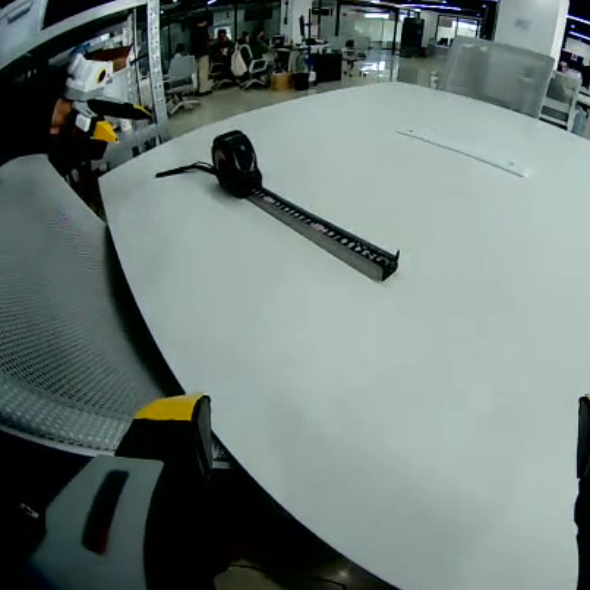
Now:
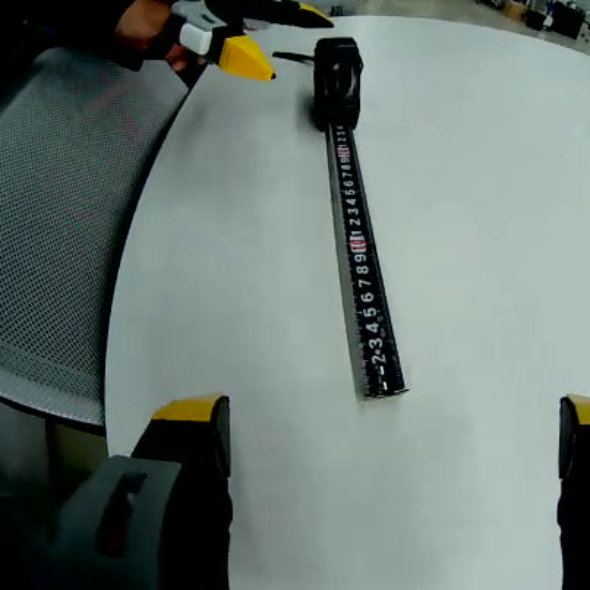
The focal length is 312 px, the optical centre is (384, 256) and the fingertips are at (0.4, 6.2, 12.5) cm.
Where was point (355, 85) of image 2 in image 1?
[253, 159]
